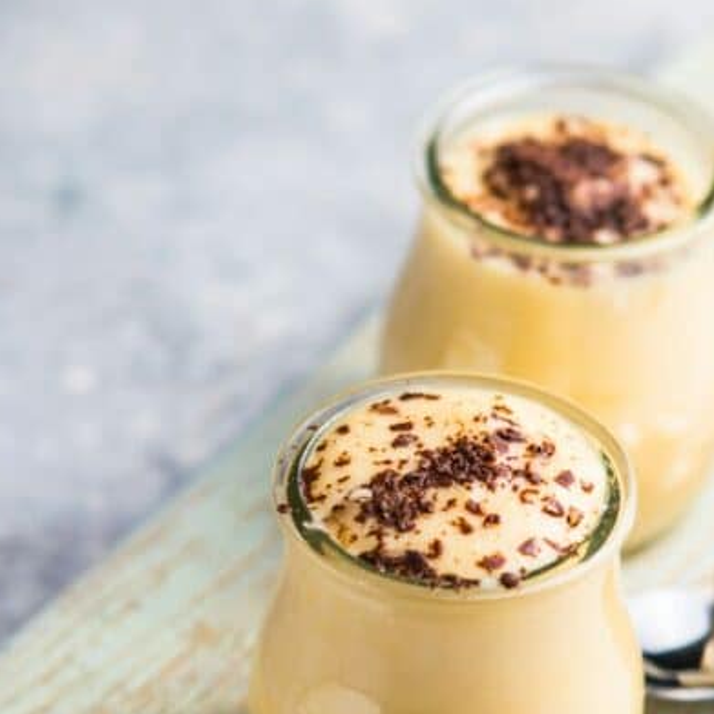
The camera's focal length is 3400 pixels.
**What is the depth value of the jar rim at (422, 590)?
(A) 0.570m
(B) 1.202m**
A

